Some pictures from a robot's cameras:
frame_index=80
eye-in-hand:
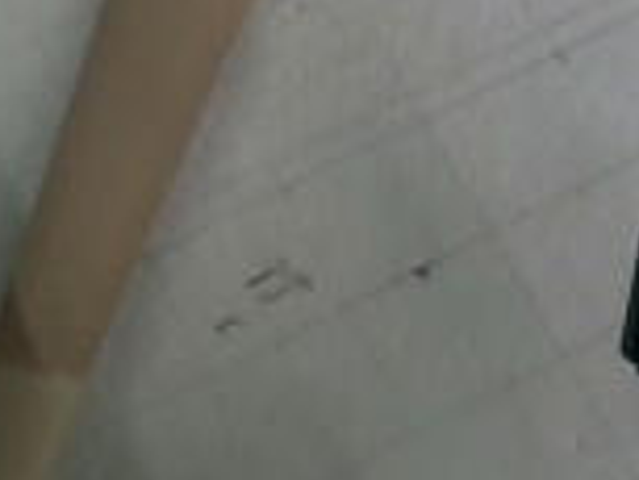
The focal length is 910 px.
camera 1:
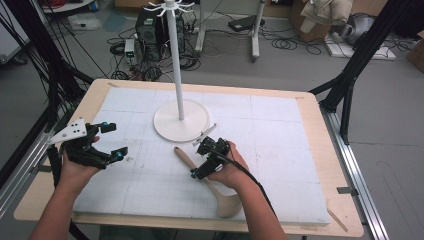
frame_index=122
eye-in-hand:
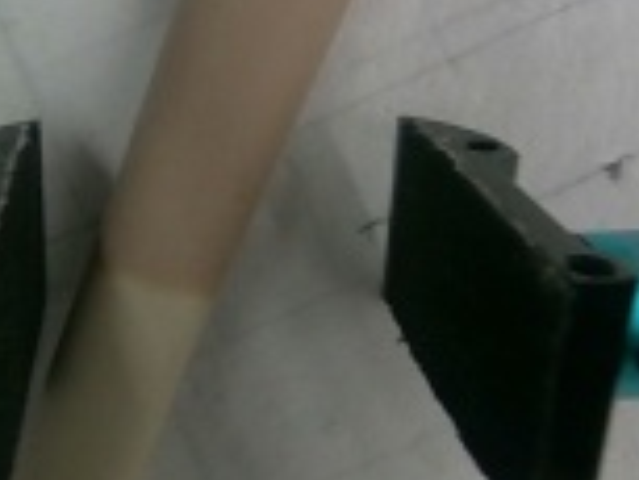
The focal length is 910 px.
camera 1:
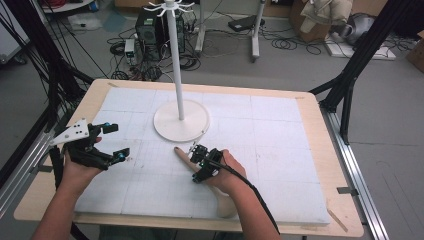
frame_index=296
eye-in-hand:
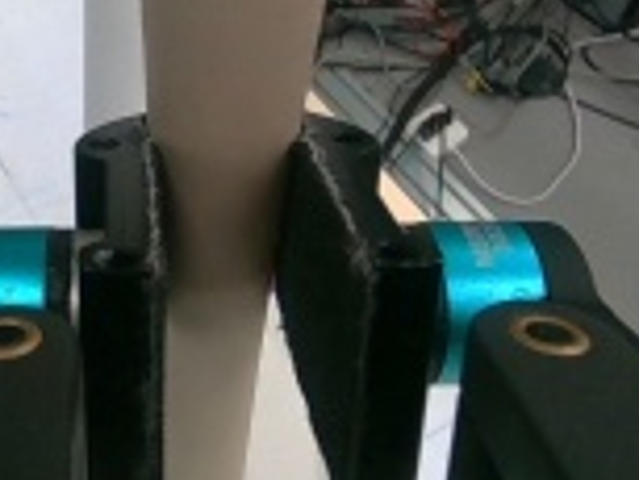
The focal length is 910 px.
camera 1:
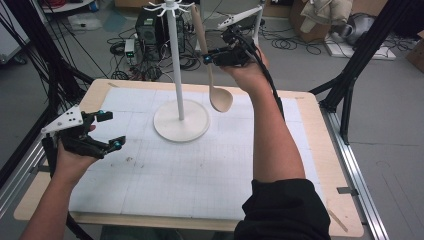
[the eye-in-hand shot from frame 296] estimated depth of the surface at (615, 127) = 157.2 centimeters
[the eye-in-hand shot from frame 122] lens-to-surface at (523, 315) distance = 7.3 centimeters
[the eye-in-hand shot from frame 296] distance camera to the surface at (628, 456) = 6.1 centimeters
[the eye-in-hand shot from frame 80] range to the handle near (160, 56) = 12.2 centimeters
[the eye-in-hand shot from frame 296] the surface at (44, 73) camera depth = 51.9 centimeters
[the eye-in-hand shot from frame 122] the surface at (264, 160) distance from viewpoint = 9.6 centimeters
